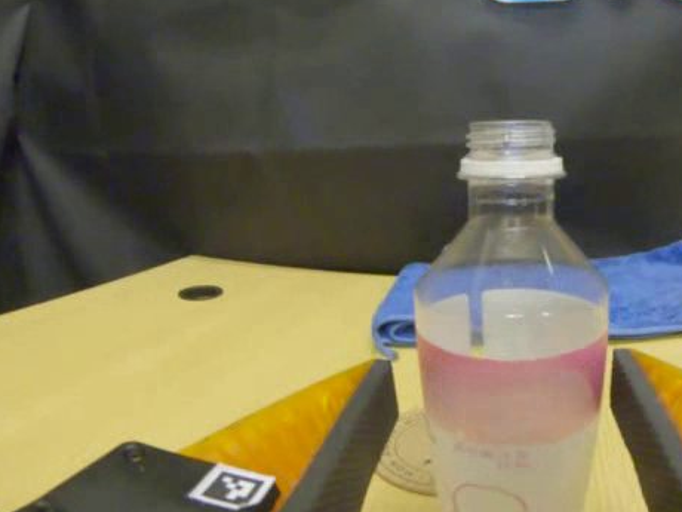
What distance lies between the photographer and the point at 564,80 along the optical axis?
47.6 cm

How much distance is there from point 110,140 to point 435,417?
2.560 ft

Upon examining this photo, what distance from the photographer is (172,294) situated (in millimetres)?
606

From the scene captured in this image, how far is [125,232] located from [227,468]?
77.5cm

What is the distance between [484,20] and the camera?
19.33 inches

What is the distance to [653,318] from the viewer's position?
0.34 m

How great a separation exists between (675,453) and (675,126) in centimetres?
52.5

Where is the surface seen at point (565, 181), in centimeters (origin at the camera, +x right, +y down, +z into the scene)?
(26.6, -9.6, 51.3)

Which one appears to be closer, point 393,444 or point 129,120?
point 393,444

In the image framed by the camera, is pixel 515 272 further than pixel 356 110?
No

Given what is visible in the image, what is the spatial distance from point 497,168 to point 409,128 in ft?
1.52

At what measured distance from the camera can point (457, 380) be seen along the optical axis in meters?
0.13

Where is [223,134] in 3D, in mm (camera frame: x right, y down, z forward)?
(-177, -186, 654)

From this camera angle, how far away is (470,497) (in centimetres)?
14.5

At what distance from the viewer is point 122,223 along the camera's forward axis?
0.78m

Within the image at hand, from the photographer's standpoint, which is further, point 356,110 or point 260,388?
point 356,110

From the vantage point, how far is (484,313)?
122mm

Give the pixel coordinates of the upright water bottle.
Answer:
(510, 356)
